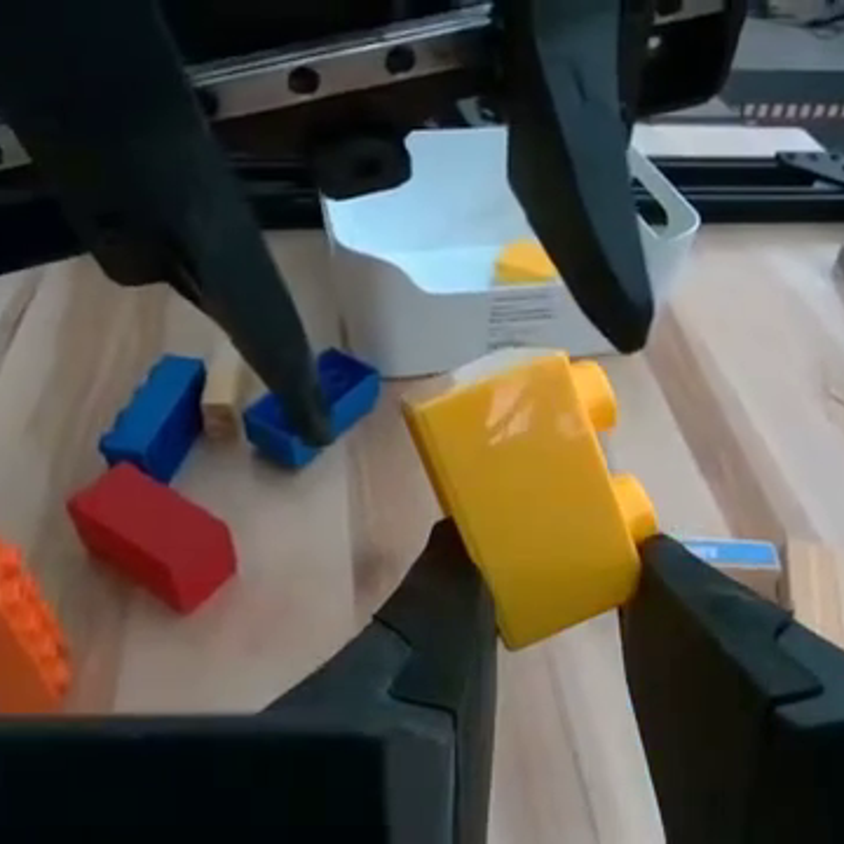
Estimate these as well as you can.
Operator: To get the yellow brick at x=523, y=491 onto the white tray at x=432, y=291, is the required image direction down or up?
Robot: up
Operator: In camera depth, does carrying the yellow brick at x=523, y=491 to the white tray at x=432, y=291 take it farther from the lens or closer to the lens?
Robot: farther
Operator: Is a finger opening of 40 mm too small for the yellow brick at x=523, y=491?
Robot: no
